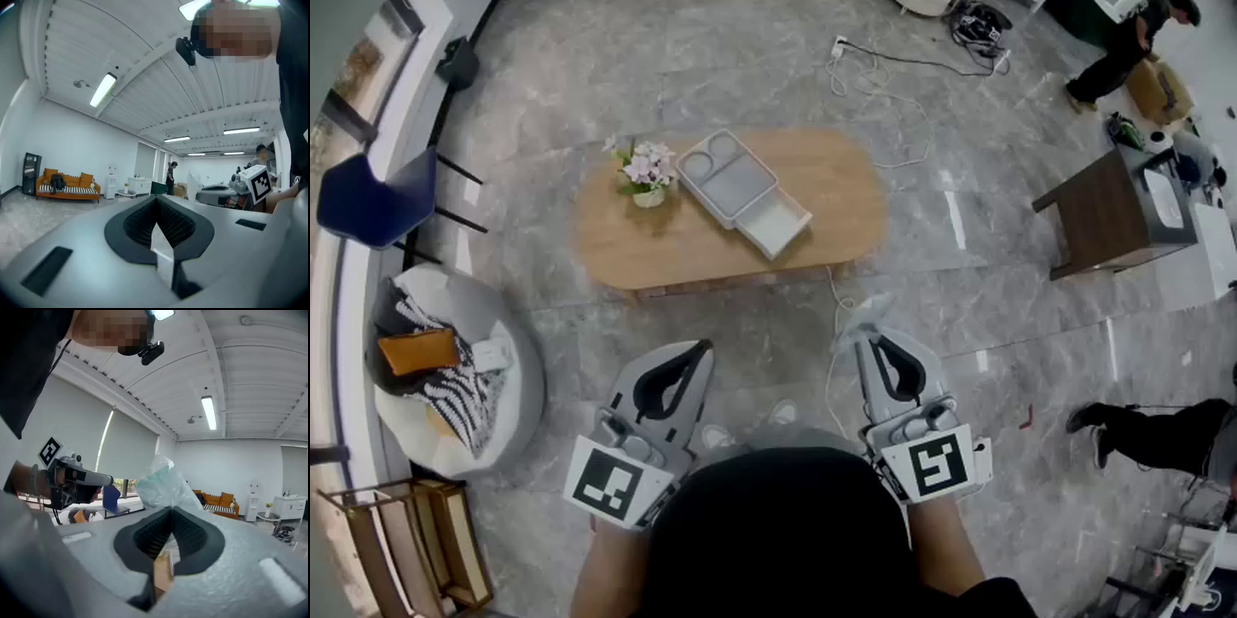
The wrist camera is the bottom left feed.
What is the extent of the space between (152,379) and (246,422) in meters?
2.814

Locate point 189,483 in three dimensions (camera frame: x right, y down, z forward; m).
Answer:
(1.368, 0.785, 3.351)

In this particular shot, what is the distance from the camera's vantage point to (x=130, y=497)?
102.13 inches

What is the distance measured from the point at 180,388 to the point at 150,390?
2.188 feet

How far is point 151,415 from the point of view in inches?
100.72

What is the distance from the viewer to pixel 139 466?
9.083ft

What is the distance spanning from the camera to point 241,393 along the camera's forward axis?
100.0cm

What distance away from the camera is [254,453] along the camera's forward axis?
1923 millimetres

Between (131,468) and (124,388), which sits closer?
(124,388)

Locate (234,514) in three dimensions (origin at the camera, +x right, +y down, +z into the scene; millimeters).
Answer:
(2061, 1403, 1650)

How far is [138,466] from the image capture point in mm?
2721

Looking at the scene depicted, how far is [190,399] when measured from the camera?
1.719 meters

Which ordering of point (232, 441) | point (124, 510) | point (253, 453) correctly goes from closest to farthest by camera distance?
point (124, 510), point (253, 453), point (232, 441)

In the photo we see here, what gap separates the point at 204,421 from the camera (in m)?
2.363

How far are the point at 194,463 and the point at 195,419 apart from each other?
67.84 inches

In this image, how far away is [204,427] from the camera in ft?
8.776

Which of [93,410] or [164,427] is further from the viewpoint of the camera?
[164,427]

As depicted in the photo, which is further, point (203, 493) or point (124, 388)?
point (203, 493)

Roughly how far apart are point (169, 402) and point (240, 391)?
1628mm

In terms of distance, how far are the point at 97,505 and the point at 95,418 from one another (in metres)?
1.819

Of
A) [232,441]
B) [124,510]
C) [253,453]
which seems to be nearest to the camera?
[124,510]

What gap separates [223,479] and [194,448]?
66.32 inches

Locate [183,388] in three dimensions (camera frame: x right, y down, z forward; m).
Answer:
(0.536, -1.566, 1.473)
